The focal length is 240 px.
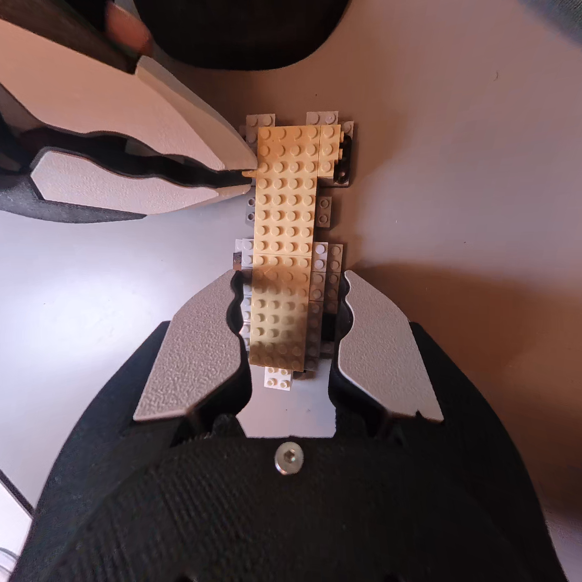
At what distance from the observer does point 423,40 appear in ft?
0.413

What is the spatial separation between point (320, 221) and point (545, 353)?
0.141m

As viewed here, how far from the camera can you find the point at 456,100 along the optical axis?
0.126 metres

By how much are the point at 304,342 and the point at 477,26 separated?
0.592 feet

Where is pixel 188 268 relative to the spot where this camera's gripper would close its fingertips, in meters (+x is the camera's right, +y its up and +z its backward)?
(-0.068, 0.006, -0.020)

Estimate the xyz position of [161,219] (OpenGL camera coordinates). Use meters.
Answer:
(-0.087, 0.048, -0.163)

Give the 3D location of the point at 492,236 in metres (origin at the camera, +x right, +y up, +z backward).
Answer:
(0.108, 0.029, -0.130)

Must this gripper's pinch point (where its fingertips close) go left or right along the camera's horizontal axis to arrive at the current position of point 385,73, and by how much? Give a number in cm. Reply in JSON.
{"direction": "right", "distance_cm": 5.1}

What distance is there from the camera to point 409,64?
0.128 metres

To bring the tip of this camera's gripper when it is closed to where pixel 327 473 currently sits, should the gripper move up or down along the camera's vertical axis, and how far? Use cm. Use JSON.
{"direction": "down", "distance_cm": 4.5}

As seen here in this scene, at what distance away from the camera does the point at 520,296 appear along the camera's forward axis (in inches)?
5.15

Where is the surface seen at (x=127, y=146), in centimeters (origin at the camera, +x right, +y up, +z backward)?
(-8.5, 7.5, -12.6)

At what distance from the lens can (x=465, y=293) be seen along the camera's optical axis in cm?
13.6

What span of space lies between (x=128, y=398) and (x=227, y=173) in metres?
0.111

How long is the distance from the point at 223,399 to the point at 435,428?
5.5cm

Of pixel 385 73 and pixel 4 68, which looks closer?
pixel 4 68

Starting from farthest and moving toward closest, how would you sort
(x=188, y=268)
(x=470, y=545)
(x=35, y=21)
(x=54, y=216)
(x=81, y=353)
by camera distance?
(x=81, y=353) → (x=188, y=268) → (x=54, y=216) → (x=35, y=21) → (x=470, y=545)

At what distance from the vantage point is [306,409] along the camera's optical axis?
0.160 meters

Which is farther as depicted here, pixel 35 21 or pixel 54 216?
pixel 54 216

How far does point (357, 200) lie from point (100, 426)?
145 mm

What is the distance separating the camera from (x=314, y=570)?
0.037 m

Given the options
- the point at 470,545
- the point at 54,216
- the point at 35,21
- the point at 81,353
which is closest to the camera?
the point at 470,545

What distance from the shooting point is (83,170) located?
0.345 feet

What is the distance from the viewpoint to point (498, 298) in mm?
133

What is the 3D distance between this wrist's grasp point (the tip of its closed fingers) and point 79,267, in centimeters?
15.9

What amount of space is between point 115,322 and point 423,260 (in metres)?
0.212

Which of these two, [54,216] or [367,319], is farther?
[54,216]
